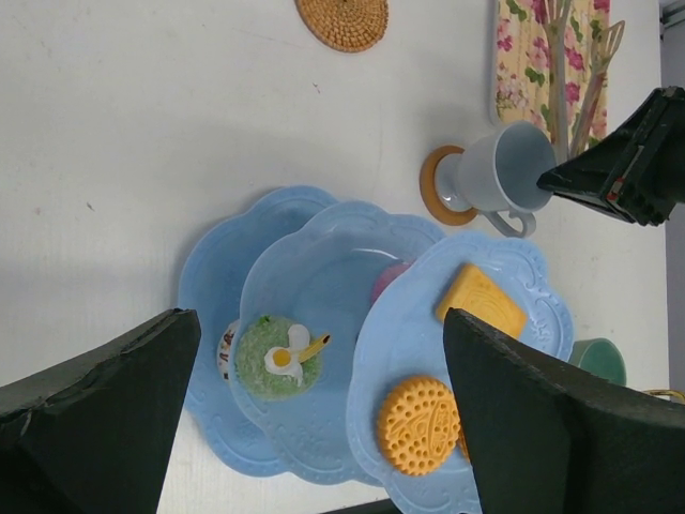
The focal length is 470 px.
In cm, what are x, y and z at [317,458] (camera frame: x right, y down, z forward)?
(-1.7, 13.8, 31.5)

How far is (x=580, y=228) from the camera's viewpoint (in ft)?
2.094

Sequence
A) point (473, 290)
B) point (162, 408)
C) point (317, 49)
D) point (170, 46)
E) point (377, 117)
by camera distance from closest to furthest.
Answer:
point (162, 408) → point (473, 290) → point (170, 46) → point (317, 49) → point (377, 117)

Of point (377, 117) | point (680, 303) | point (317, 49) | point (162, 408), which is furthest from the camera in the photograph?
point (680, 303)

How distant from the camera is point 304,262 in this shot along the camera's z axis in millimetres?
327

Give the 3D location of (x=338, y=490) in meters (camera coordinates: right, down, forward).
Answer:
(-0.004, 0.224, 0.441)

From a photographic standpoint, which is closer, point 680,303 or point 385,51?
point 385,51

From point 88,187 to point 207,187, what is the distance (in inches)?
3.67

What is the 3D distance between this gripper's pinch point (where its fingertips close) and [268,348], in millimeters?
144

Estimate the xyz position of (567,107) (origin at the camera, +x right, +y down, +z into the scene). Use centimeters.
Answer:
(30.0, -19.9, 63.1)

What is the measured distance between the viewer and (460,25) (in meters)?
0.551

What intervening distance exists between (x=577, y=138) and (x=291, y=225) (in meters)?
0.418

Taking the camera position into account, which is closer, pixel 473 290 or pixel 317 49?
pixel 473 290

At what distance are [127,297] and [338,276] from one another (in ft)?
0.560

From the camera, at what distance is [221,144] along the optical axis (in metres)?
0.406

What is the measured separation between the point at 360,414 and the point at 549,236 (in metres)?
0.473

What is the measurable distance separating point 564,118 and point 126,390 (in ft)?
2.140

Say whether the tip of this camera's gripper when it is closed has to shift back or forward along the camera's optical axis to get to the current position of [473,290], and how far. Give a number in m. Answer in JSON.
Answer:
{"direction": "forward", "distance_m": 0.099}

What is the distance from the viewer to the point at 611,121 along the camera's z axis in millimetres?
683

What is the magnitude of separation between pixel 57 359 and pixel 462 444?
292 mm

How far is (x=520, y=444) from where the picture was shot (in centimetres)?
9.4

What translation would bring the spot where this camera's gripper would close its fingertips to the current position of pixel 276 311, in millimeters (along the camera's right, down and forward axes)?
(-37, 17, 170)

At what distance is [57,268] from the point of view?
33.9 centimetres

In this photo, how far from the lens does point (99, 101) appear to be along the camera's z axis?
0.360 meters

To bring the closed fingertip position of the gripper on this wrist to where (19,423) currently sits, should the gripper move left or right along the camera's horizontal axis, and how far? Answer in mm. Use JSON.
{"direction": "left", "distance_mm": 36}

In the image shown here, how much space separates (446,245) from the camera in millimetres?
235
